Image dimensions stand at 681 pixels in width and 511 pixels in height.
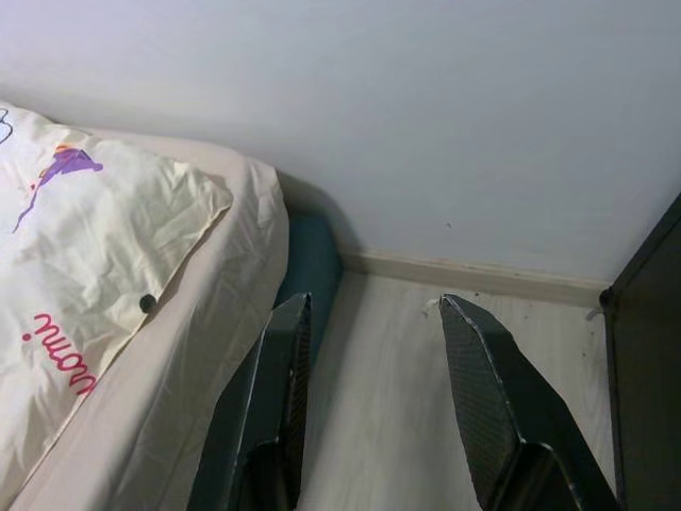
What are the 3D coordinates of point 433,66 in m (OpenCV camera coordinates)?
(0.099, -0.207, 0.477)

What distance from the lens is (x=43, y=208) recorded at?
0.493 m

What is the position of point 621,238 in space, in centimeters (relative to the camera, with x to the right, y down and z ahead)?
(40.6, -2.5, 63.8)

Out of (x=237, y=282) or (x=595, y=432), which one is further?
(x=595, y=432)

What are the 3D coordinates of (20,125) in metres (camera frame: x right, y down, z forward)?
(-0.447, -0.182, 0.604)

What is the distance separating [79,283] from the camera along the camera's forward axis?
0.469m

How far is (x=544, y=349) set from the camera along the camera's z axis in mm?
779

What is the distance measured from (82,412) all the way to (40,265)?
0.161 m

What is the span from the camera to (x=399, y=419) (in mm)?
771

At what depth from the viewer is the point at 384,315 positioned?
0.868 metres

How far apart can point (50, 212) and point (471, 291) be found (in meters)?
0.697

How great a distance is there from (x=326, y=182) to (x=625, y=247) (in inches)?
18.23

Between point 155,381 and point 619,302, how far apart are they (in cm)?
65.0

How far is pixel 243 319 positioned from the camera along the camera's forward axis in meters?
0.580

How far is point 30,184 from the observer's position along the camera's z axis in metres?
0.552

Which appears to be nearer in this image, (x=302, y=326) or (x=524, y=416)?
(x=524, y=416)

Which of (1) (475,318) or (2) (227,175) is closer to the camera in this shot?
(1) (475,318)

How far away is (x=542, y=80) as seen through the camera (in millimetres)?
457

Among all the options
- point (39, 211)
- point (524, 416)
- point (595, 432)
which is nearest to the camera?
point (524, 416)

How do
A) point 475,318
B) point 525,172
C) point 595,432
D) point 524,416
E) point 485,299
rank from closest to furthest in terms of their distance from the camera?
point 524,416 < point 475,318 < point 525,172 < point 595,432 < point 485,299

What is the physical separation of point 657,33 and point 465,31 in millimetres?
165

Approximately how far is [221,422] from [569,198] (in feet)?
2.045

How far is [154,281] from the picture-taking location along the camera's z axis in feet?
1.633
